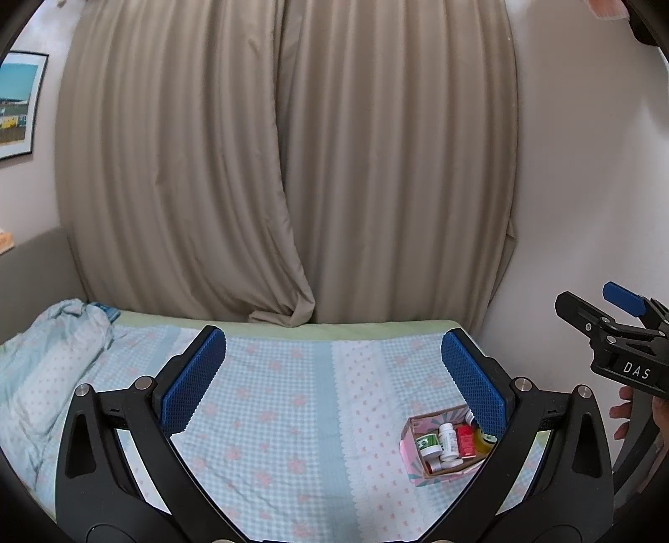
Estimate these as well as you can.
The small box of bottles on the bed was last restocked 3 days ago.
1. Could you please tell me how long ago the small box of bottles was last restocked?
3 days ago
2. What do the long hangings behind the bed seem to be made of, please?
They seem to be made of woven fabric.
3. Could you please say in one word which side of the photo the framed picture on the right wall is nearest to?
Left
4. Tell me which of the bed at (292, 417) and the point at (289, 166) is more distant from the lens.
the point at (289, 166)
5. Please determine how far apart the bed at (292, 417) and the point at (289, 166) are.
about 772 millimeters
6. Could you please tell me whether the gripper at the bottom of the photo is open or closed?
It is open.
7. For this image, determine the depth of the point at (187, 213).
about 794 millimeters
